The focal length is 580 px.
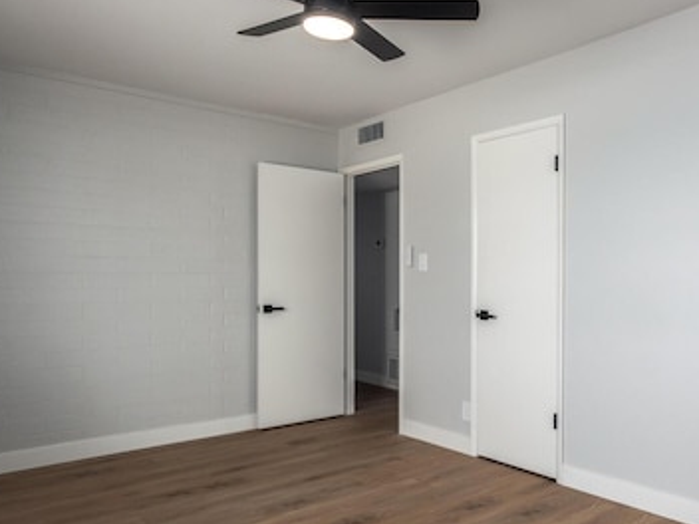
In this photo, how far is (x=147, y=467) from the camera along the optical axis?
4050mm

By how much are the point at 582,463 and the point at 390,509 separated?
119cm

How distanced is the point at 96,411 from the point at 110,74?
7.81 feet

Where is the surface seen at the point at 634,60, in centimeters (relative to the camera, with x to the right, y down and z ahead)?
(160, -113, 311)

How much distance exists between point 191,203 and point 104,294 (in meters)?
0.96

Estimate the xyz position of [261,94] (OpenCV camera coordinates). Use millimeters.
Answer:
(-648, -1272, 4560)

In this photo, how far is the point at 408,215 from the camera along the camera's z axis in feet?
15.4

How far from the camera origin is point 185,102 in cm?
477

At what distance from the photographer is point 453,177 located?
4.27 metres

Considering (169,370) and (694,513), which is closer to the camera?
(694,513)

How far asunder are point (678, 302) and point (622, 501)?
46.0 inches

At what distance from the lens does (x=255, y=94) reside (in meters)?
4.57

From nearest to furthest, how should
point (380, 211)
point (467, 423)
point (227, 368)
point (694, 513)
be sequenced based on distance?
point (694, 513), point (467, 423), point (227, 368), point (380, 211)

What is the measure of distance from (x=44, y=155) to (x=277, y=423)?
8.77 feet

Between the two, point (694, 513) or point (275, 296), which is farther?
point (275, 296)

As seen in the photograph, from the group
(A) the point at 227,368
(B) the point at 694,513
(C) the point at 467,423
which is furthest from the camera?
(A) the point at 227,368

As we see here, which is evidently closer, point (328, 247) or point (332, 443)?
point (332, 443)

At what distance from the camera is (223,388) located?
4.87m

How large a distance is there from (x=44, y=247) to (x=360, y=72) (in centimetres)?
247

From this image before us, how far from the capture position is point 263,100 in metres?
4.71

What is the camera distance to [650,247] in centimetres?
299

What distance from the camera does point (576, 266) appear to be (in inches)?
132

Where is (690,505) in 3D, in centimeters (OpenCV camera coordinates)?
(176, 126, 275)
